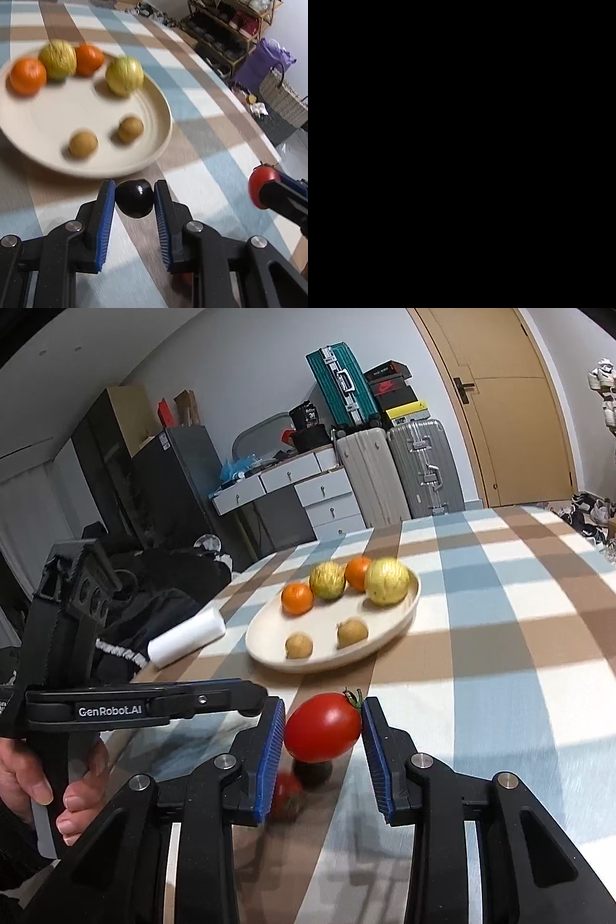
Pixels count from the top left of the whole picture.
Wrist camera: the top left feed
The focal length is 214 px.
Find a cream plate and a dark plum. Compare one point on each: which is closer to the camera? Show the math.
Cream plate: at (57, 134), depth ≈ 22.9 cm
Dark plum: at (134, 197), depth ≈ 12.3 cm
Depths: 12.3 < 22.9
Closer: dark plum
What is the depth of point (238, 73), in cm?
157.9
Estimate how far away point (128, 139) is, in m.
0.250
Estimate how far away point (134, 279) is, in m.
0.160
